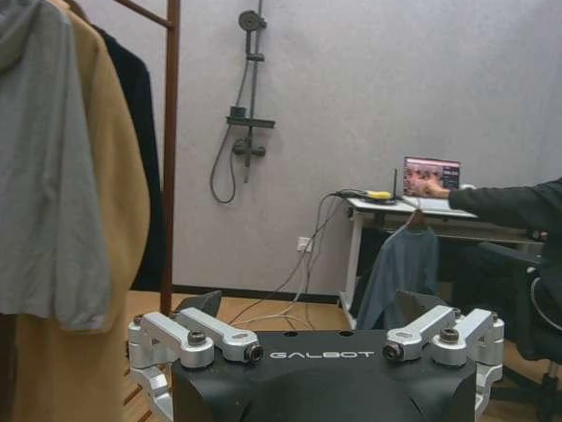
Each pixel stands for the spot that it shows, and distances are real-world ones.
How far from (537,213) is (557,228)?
7.8 cm

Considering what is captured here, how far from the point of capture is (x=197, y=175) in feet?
7.543

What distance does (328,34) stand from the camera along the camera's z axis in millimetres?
2167

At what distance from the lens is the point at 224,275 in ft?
7.949

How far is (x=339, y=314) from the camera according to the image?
2.330 metres

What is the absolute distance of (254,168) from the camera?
2301 millimetres

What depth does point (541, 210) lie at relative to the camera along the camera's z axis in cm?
121.2

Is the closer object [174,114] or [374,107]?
[174,114]

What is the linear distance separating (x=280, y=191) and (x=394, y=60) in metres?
1.024

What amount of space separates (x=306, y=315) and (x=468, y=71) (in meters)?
1.755

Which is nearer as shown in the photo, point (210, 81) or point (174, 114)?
point (174, 114)

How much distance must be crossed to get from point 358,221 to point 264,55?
1.095m

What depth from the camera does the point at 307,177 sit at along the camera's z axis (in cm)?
231.9

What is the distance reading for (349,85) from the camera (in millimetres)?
2224

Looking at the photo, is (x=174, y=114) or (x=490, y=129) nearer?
(x=174, y=114)

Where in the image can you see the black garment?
(136, 120)

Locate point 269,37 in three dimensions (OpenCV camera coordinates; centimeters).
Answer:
(-6.8, -99.3, 216.5)

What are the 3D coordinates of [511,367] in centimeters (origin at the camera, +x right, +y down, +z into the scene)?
(105.5, 71.8, 169.0)
